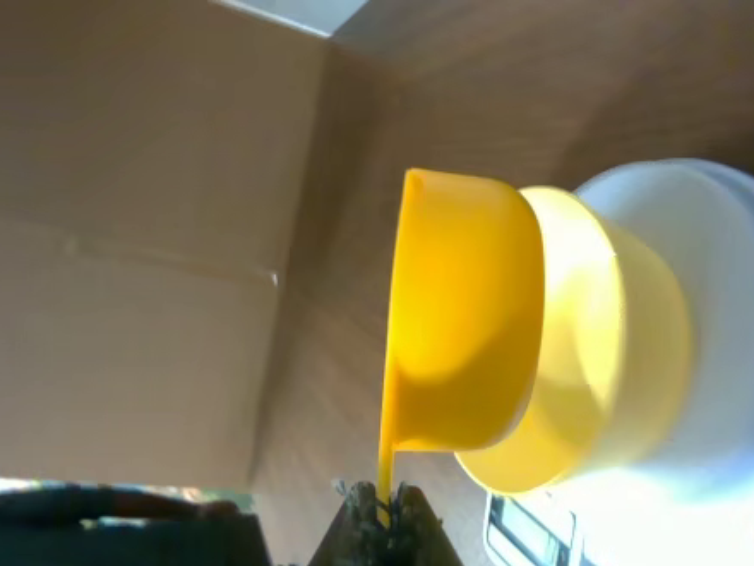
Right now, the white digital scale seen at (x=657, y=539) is seventeen centimetres from the gripper tips.
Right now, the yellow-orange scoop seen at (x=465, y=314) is four centimetres from the gripper tips.
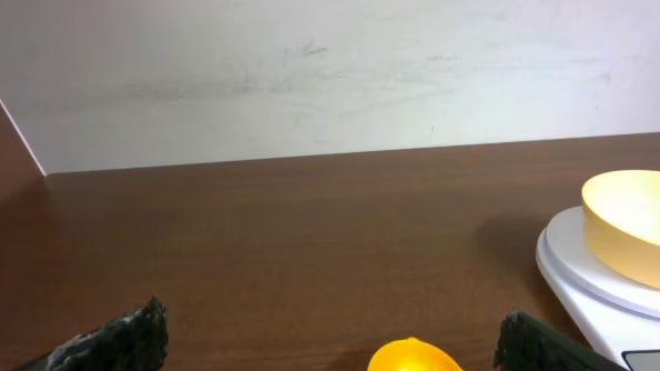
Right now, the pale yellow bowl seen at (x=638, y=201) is thirty-five centimetres from the gripper tips.
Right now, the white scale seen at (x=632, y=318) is twenty-seven centimetres from the gripper tips.
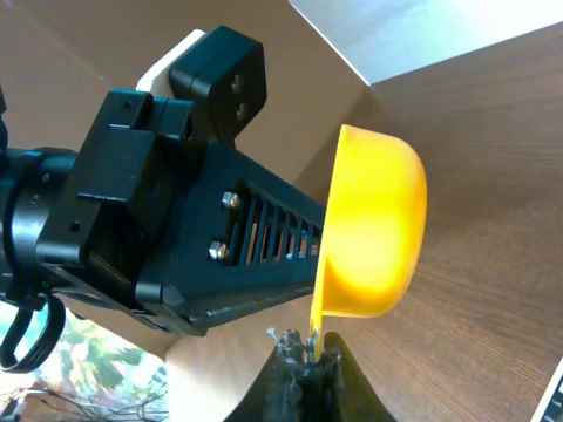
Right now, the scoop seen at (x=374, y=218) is four centimetres from the gripper tips.
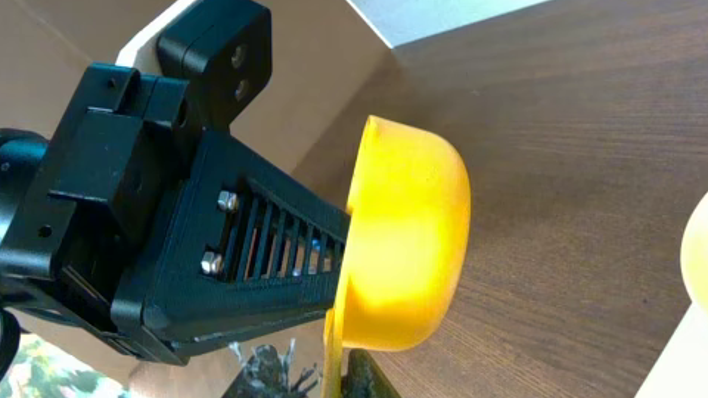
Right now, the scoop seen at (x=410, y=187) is five centimetres from the gripper tips.
